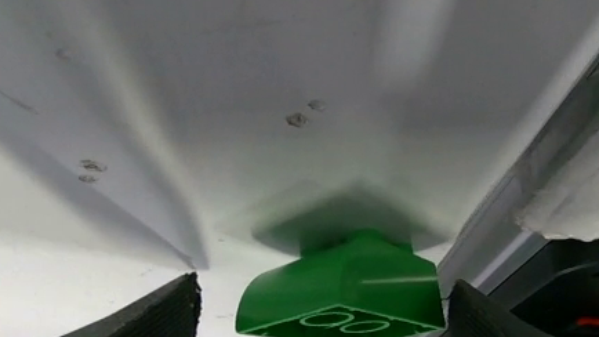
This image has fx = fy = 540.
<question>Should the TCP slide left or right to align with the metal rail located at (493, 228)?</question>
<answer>Right.</answer>
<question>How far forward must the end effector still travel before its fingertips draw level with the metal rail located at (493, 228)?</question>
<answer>Approximately 1.2 cm.</answer>
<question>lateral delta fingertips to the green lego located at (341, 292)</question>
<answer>0.6 cm to the right.</answer>
